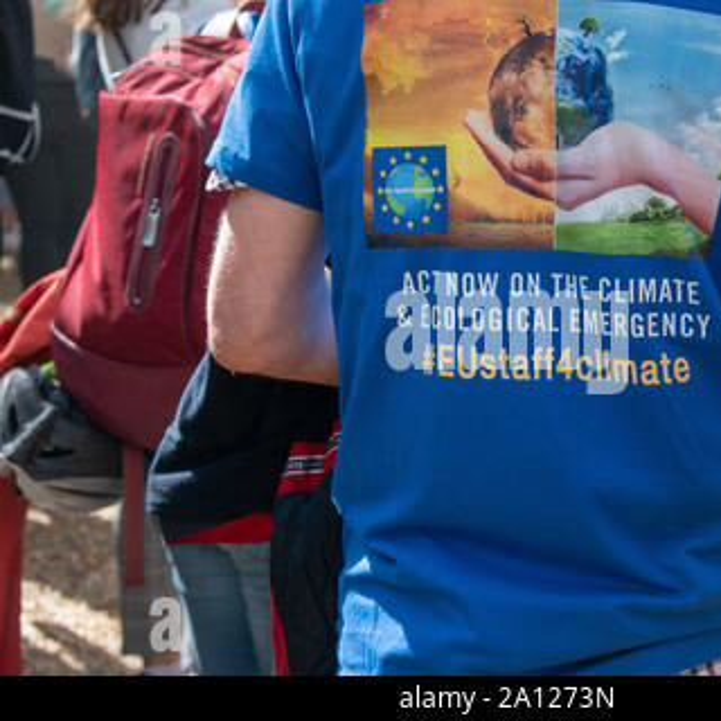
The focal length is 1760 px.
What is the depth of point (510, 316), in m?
1.37
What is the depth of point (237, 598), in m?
2.03
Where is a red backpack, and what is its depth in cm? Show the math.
Location: (147, 255)
Edges: (125, 584), (179, 39)
Size in pixels = sqrt((179 - 125)^2 + (584 - 39)^2) = 548 px
Real size: about 62.0 cm
Depth = focal length * real size / size in pixels = 1760 * 62.0 / 548 = 199.1 cm
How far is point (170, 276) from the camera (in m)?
1.97
